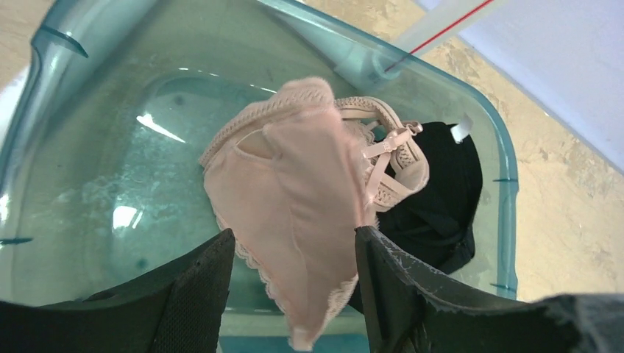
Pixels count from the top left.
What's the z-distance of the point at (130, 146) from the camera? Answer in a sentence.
The estimated depth of the point at (130, 146) from the camera is 9.2 inches.
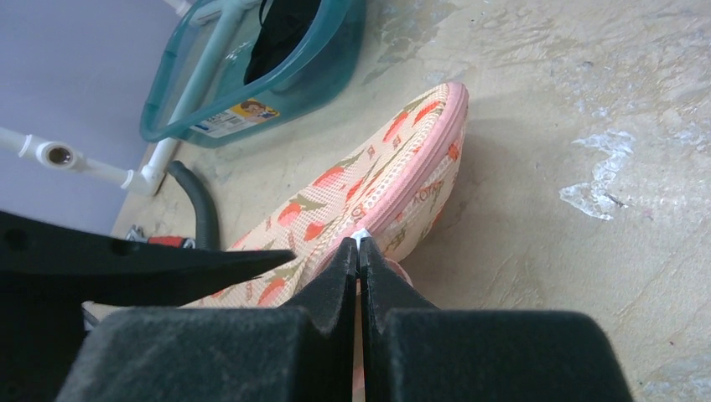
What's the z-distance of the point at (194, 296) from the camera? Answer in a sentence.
The estimated depth of the point at (194, 296) from the camera is 6.8 inches.
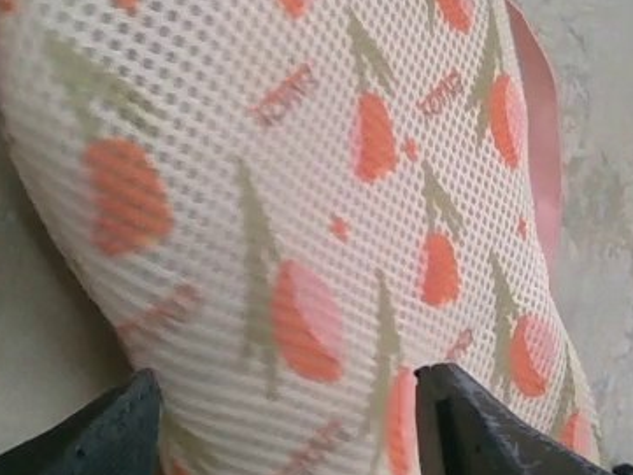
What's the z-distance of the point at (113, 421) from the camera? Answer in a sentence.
The estimated depth of the point at (113, 421) from the camera is 4.5 inches.
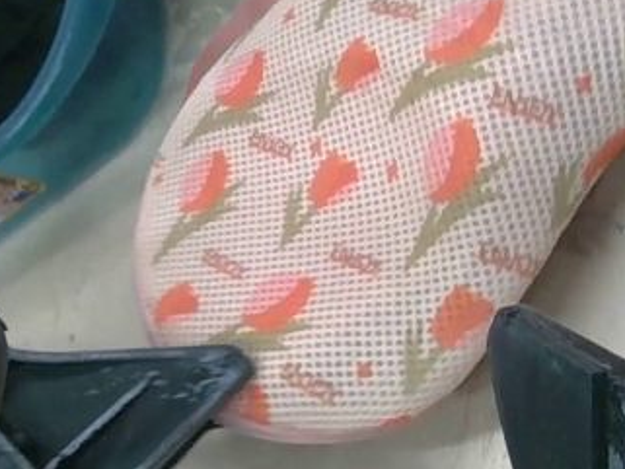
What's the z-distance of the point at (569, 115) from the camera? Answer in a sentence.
The estimated depth of the point at (569, 115) from the camera is 10.6 inches.
